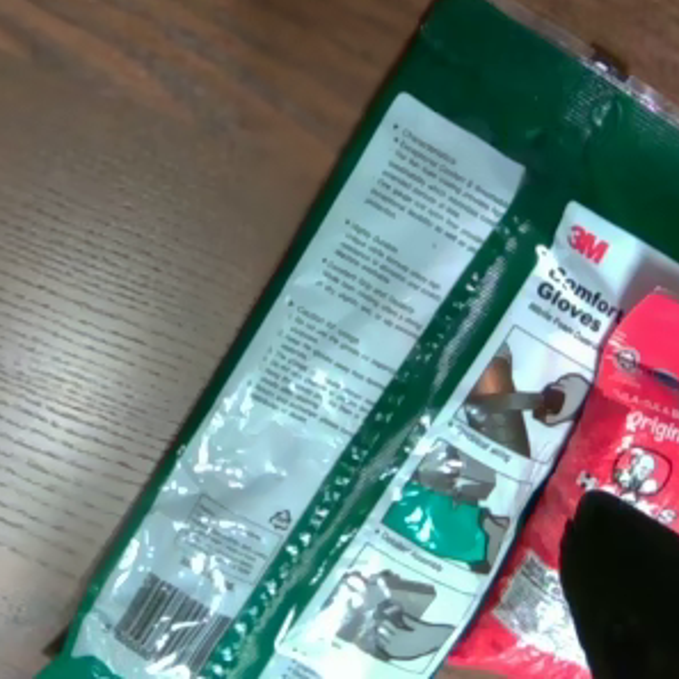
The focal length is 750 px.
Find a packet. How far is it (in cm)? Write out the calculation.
Location: (533, 197)
Edge pixels: (249, 317), (525, 497)
Span in the image = √((525 - 249)² + (497 - 317)²) = 330 px
Actual span ≈ 11.9 cm
Depth = focal length × actual span / span in the image = 750 × 11.9 / 330 = 27.0 cm
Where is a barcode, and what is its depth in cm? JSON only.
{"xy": [168, 629], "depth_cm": 27.9}
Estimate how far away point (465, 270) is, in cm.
25.2
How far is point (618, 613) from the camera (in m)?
0.08
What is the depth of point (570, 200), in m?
0.25
